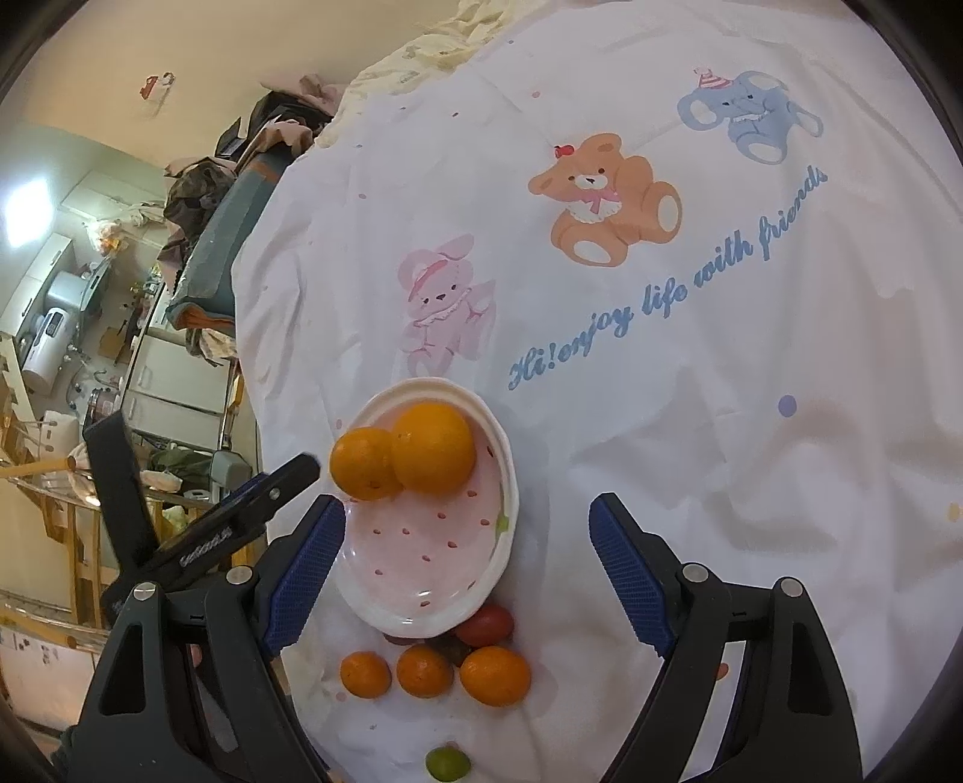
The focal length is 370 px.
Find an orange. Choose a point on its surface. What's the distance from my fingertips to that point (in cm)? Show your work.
Where the fingertips would meet: at (470, 503), depth ≈ 12.9 cm
Orange: at (433, 444), depth ≈ 23.5 cm
Forward = object depth - fingertip depth = 23.5 - 12.9 = 10.6 cm
Right of the fingertips ≈ -2.3 cm
Down from the fingertips ≈ -0.9 cm
Straight-line distance = √(forward² + right² + down²) = √(10.6² + (-2.3)² + (-0.9)²) = 10.9 cm
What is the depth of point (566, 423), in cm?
21.5
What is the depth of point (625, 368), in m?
0.200
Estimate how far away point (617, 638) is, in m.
0.155
